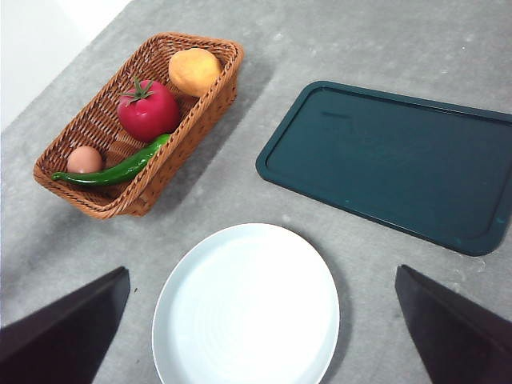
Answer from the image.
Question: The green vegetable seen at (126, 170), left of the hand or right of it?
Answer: Compared with the jaws, the green vegetable seen at (126, 170) is off to the left.

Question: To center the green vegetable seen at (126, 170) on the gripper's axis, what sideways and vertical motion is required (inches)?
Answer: To line the gripper up with the green vegetable seen at (126, 170) in its own frame, it should move 6.8 in to the left and 2.8 in down.

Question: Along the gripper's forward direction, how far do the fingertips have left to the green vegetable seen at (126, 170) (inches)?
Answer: Counting only the direction the gripper points, the green vegetable seen at (126, 170) is ahead of the jaw tips by 13.3 in.

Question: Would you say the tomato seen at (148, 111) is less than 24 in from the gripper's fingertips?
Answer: yep

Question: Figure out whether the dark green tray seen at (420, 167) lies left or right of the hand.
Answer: Relative to the gripper, the dark green tray seen at (420, 167) is on the right.

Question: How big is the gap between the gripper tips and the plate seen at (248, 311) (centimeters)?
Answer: Measured at the fingertips, my distance to the plate seen at (248, 311) is 24.4 cm.

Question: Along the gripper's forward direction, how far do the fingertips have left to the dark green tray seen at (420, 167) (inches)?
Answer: Looking down the gripper's axis, the fingertips are behind the dark green tray seen at (420, 167) by 9.9 in.

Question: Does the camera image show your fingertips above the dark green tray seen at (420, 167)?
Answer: Nope.

